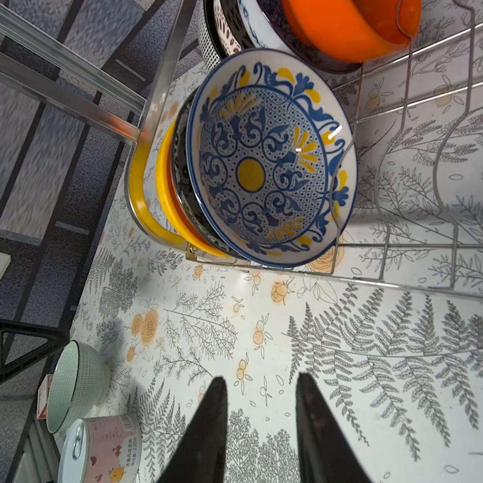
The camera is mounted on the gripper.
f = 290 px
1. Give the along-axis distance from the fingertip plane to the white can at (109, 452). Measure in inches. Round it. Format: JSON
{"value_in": 5}
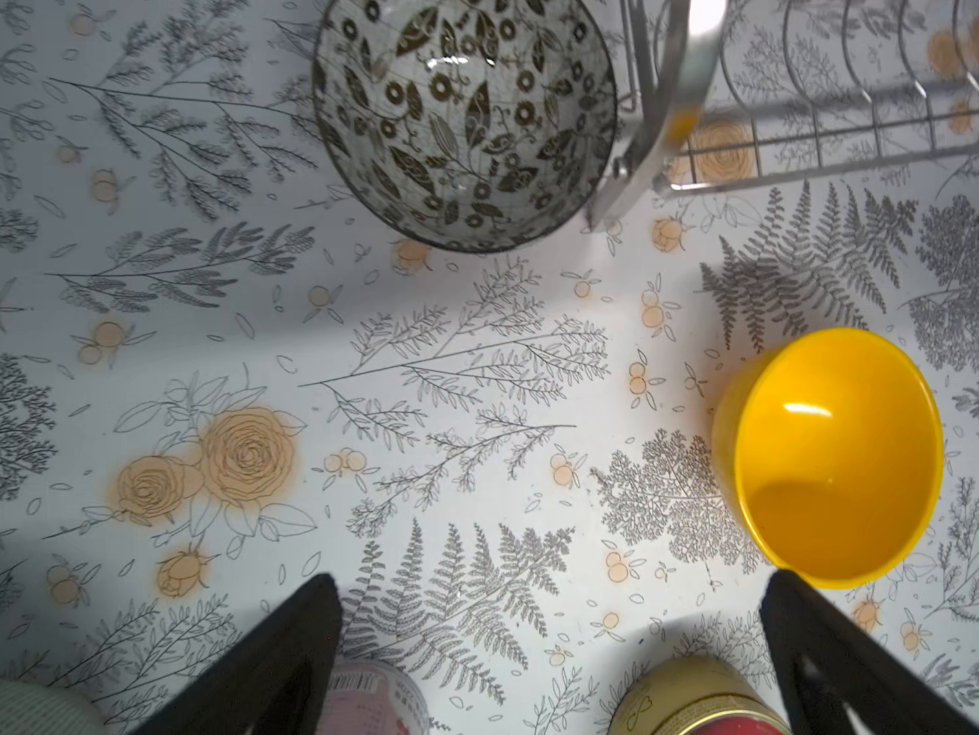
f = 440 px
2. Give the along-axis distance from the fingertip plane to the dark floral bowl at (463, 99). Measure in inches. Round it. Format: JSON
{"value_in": 7}
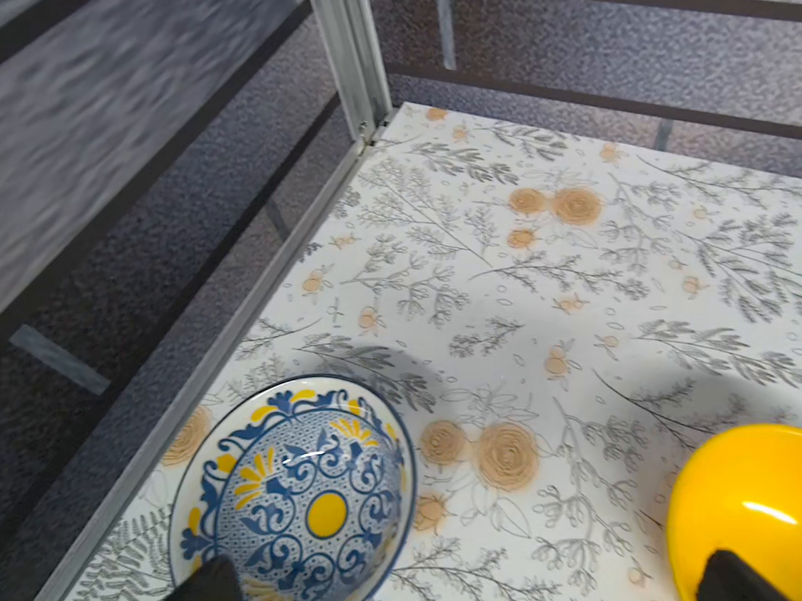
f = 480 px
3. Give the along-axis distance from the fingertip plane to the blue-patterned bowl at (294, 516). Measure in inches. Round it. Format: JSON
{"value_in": 5}
